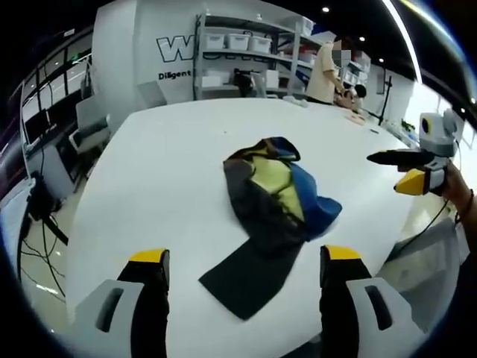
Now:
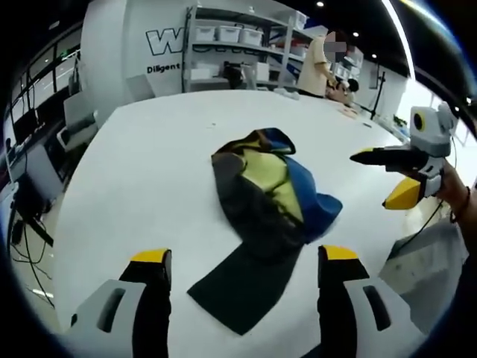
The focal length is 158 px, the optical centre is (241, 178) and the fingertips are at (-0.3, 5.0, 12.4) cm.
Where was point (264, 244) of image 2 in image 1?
[268, 240]
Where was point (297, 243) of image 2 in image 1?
[298, 240]
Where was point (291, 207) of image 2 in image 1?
[294, 208]
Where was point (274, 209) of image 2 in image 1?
[279, 209]
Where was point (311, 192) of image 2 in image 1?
[312, 195]
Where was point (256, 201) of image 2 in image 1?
[263, 202]
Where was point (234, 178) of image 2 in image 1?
[244, 182]
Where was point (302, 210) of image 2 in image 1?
[303, 211]
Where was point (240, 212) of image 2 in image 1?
[248, 212]
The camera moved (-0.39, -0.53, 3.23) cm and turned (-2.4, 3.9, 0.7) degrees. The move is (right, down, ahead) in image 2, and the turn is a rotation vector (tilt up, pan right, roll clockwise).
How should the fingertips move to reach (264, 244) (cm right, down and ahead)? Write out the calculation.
Same point in image 1: (268, 240)
Lens distortion: small
Without the rotation = (268, 240) rotated by (2.4, -3.9, -0.7) degrees = (257, 232)
Shift in y = 232 - 244 = -12 px
Pixels from centre = 232 - 178 = 54 px
Depth = (focal length · move down - pixels from centre · move ahead) / shift = (158 · (-0.53) - 54 · 3.23) / (-12) = (-83.74 - 174.42) / (-12) = -258.16 / (-12) = 21.5 cm
Right of the camera ≈ 3.3 cm
Down from the camera ≈ 9.5 cm
Offset = (right, down, depth) - fingertips = (3.3, 9.5, 21.5) - (-0.3, 5.0, 12.4) = (3.6, 4.5, 9.1) cm
Is that point where the fingertips would close? no
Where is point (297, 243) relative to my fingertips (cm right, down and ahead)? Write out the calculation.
Same point in image 1: (298, 240)
Lens distortion: large, but it mostly cancels out here
Without the rotation = (298, 240) rotated by (2.4, -3.9, -0.7) degrees = (286, 231)
Shift in y = 231 - 243 = -12 px
Pixels from centre = 231 - 178 = 53 px
Depth = (focal length · move down - pixels from centre · move ahead) / shift = (158 · (-0.53) - 53 · 3.23) / (-12) = (-83.74 - 171.19) / (-12) = -254.93 / (-12) = 21.2 cm
Right of the camera ≈ 8.4 cm
Down from the camera ≈ 9.6 cm
Offset = (right, down, depth) - fingertips = (8.4, 9.6, 21.2) - (-0.3, 5.0, 12.4) = (8.7, 4.6, 8.8) cm
Is that point where the fingertips would close? no
